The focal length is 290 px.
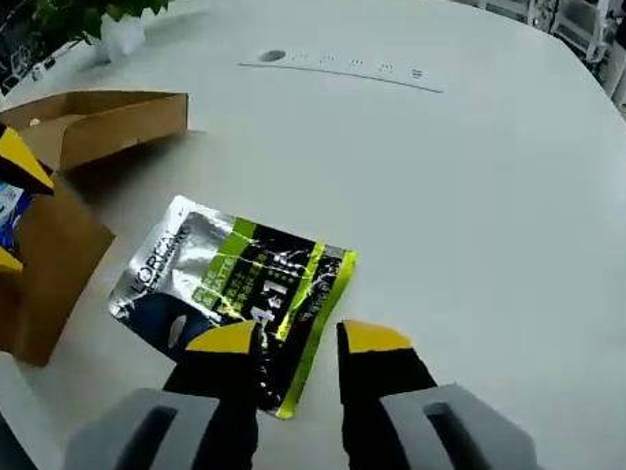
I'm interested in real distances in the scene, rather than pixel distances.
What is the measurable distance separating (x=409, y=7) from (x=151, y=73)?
590 mm

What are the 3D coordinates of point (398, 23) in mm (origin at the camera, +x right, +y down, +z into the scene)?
(173, -398, 427)

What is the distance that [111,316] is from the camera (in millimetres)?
183

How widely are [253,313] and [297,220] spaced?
7.8 centimetres

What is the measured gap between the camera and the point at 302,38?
1.299 ft

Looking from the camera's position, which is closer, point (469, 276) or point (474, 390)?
point (474, 390)

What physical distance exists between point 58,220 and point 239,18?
0.594 m

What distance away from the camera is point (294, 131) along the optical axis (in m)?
0.271

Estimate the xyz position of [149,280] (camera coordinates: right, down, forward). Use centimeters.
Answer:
(-12.4, 3.9, 19.5)

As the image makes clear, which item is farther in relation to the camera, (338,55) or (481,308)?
(338,55)

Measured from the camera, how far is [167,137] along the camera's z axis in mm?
284

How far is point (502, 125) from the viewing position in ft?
0.869

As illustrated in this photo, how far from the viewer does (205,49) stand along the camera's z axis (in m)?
0.412

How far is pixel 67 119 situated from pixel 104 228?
0.274 m

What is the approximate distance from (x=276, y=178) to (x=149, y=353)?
0.175 m

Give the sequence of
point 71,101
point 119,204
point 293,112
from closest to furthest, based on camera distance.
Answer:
point 119,204, point 293,112, point 71,101

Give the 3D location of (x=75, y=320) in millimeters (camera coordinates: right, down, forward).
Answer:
(-200, 83, 178)

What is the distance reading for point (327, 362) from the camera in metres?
0.167

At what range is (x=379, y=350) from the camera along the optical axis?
84 millimetres

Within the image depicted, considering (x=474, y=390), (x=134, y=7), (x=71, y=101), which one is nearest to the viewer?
(x=474, y=390)

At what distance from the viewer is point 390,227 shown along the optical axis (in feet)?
0.691

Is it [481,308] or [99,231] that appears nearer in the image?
[481,308]
